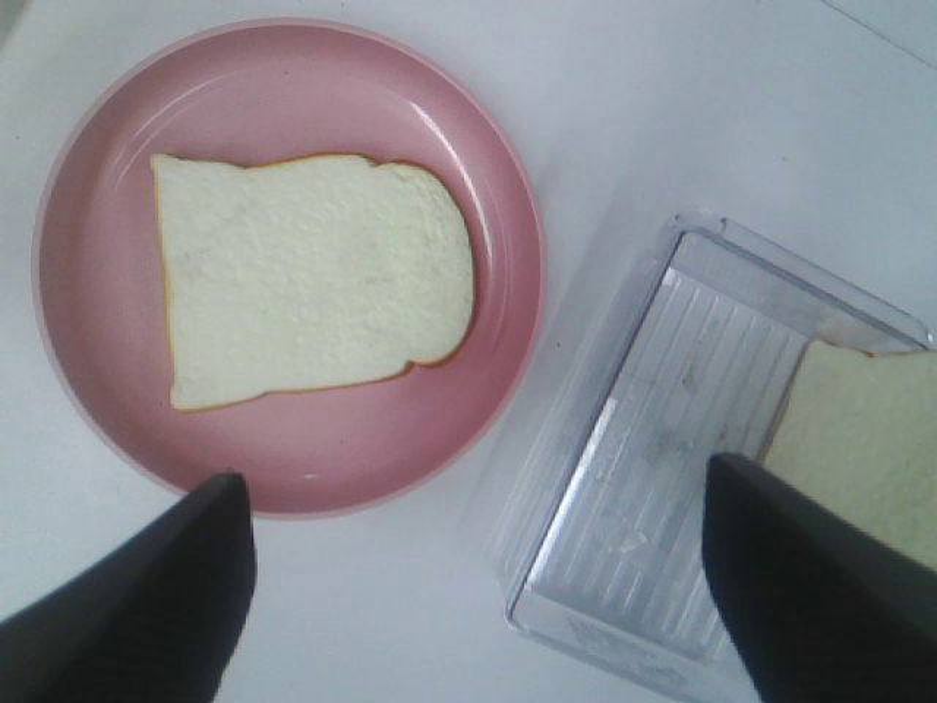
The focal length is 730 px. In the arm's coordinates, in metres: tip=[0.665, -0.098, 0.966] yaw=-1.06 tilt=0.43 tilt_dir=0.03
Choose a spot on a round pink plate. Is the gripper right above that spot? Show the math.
Round pink plate: at (90, 189)
Spot straight below the gripper: (360, 402)
Offset right in the image ≈ -0.110 m
Offset up in the image ≈ 0.090 m
Image right, in the arm's axes = (cos(yaw), sin(yaw)) = (cos(-1.06), sin(-1.06)) = (0.489, -0.872)
Image up, in the arm's axes = (-sin(yaw), cos(yaw)) = (0.872, 0.489)
Move = offset right × image right + offset up × image up = -0.110 × (0.489, -0.872) + 0.090 × (0.872, 0.489) = (0.025, 0.140) m
Target = tip + move = (0.665, -0.098) + (0.025, 0.140) = (0.690, 0.042) m
Distance to move = √(0.025² + 0.140²) = 0.142 m
Lined up (within 0.02 m)? 0.142 ≥ 0.02, so no
